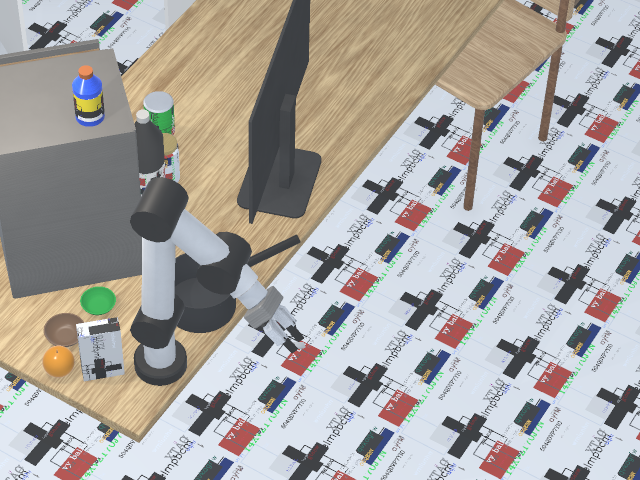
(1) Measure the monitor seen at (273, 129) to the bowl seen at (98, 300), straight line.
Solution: 57 cm
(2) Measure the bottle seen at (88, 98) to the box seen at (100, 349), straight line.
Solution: 56 cm
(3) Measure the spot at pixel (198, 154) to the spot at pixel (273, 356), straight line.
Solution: 83 cm
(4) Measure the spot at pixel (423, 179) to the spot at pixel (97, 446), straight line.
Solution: 134 cm
